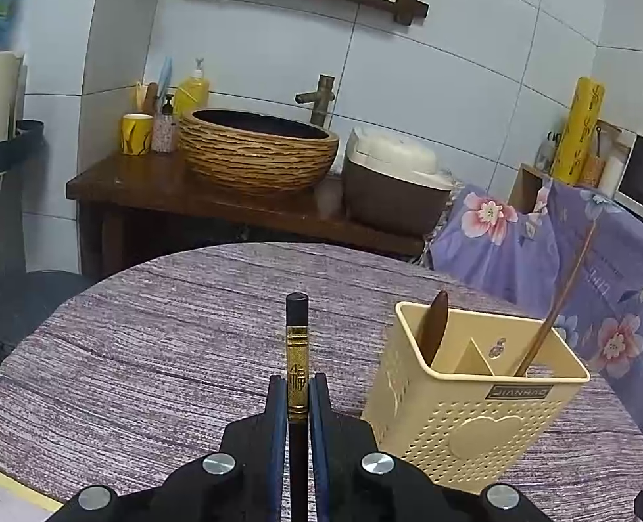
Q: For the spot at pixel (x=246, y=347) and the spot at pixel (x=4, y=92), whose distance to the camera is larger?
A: spot at pixel (x=4, y=92)
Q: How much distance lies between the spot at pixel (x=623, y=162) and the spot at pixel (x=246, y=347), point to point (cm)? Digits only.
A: 115.7
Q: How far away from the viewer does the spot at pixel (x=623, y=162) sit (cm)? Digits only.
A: 91.3
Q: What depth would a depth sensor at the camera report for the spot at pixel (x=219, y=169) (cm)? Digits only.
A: 80.7
